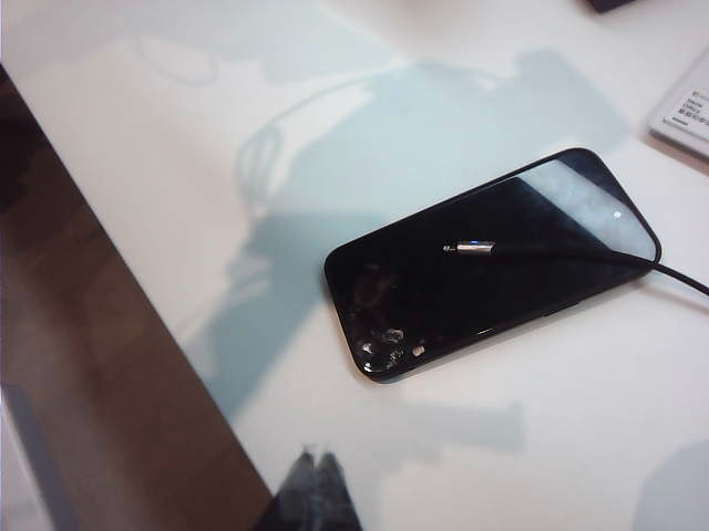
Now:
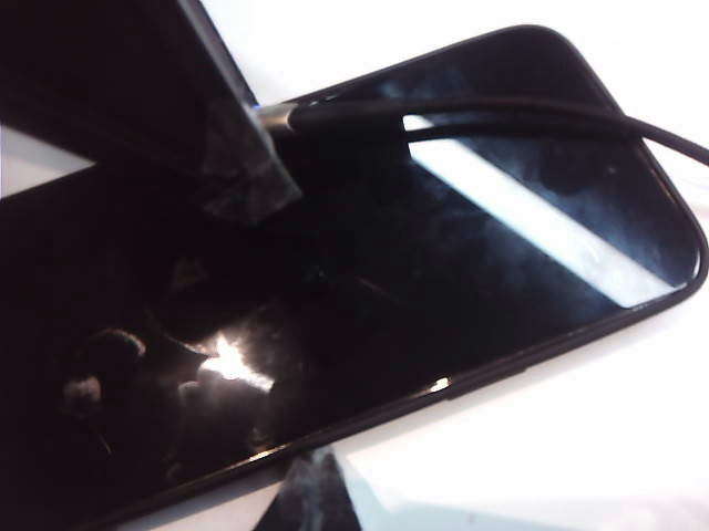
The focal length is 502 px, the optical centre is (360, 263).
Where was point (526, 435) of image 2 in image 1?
[612, 432]
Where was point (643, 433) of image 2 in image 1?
[670, 439]
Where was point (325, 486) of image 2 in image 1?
on the gripper
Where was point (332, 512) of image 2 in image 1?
on the gripper
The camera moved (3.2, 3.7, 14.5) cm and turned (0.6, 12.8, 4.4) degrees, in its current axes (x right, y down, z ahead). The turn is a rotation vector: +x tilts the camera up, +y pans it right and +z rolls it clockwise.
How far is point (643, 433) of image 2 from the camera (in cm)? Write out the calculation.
Match in image 1: (670, 439)
Lens distortion: small
Without the rotation = (670, 439) rotated by (-0.6, -12.8, -4.4) degrees = (544, 409)
Shift in x = 544 - 643 = -99 px
Pixels from centre = 544 - 360 = 184 px
Depth = (focal length * move right - pixels from centre * move ahead) / shift = (502 * 3.2 - 184 * 14.5) / (-99) = (1606.4 - 2668) / (-99) = -1061.6 / (-99) = 10.7 cm
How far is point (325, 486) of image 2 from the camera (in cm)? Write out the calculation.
Match in image 1: it moves with the camera, so can't triangulate
Depth by eye: about 8.6 cm
